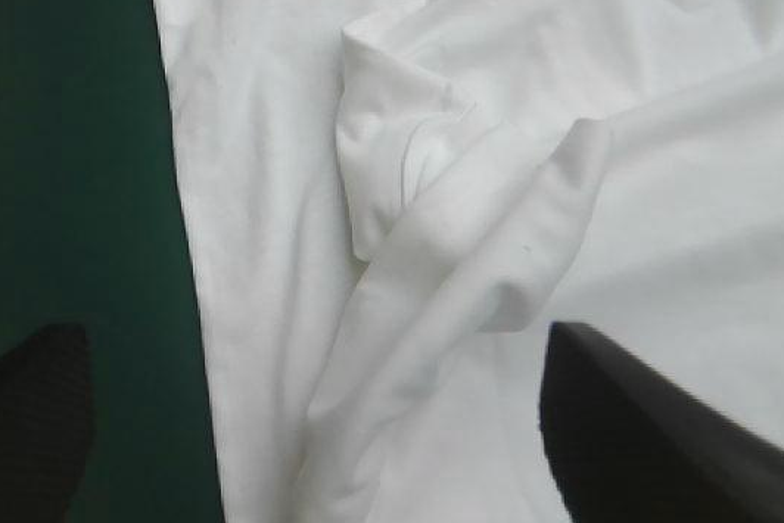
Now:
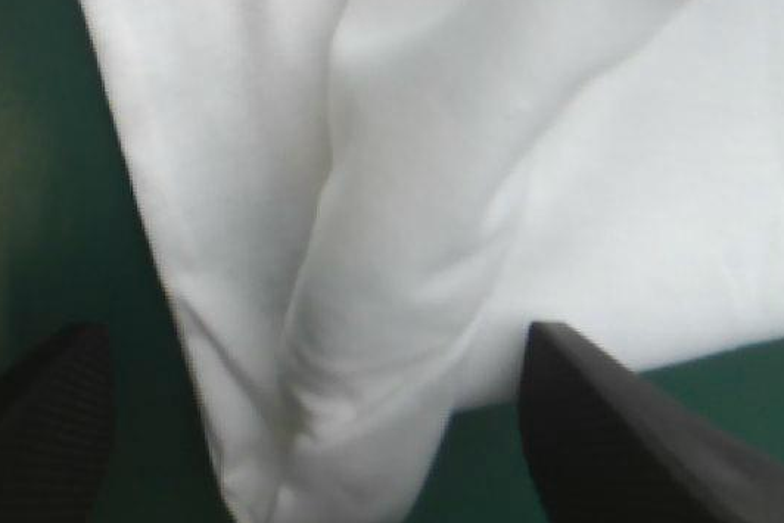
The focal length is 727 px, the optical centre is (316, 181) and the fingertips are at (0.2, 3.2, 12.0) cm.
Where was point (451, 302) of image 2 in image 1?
[348, 517]
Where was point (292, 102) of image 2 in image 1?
[291, 436]
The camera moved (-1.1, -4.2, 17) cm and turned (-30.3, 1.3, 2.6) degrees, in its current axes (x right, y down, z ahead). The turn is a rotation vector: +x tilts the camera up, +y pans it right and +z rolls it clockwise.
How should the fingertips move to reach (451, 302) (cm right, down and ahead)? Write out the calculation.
Same point in image 1: (348, 517)
Lens distortion: small
With the camera's turn undone = (348, 517) rotated by (30.3, -1.3, -2.6) degrees = (334, 110)
Parallax in y = 110 − 302 = -192 px
Pixels from centre = 110 − 181 = -71 px
Depth = (focal length × move down − pixels from centre × move ahead) / parallax = (727 × (-4.2) − (-71) × 17) / (-192) = (-3053.4 − (-1207)) / (-192) = -1846.4 / (-192) = 9.6 cm
Right of the camera = (x − centre x) × depth / focal length = (451 − 316) × 9.6 / 727 = 1.8 cm
Down from the camera = (y − centre y) × depth / focal length = (302 − 181) × 9.6 / 727 = 1.6 cm
Offset = (right, down, depth) − fingertips = (1.8, 1.6, 9.6) − (0.2, 3.2, 12.0) = (1.6, -1.6, -2.4) cm
Between the fingers? no
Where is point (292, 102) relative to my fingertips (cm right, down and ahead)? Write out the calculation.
Same point in image 1: (291, 436)
Lens distortion: small
With the camera's turn undone = (291, 436) rotated by (30.3, -1.3, -2.6) degrees = (278, 41)
Parallax in y = 41 − 102 = -61 px
Pixels from centre = 41 − 181 = -140 px
Depth = (focal length × move down − pixels from centre × move ahead) / parallax = (727 × (-4.2) − (-140) × 17) / (-61) = (-3053.4 − (-2380)) / (-61) = -673.4 / (-61) = 11.0 cm
Right of the camera = (x − centre x) × depth / focal length = (292 − 316) × 11.0 / 727 = -0.4 cm
Down from the camera = (y − centre y) × depth / focal length = (102 − 181) × 11.0 / 727 = -1.2 cm
Offset = (right, down, depth) − fingertips = (-0.4, -1.2, 11.0) − (0.2, 3.2, 12.0) = (-0.6, -4.4, -1.0) cm
Between the fingers? no
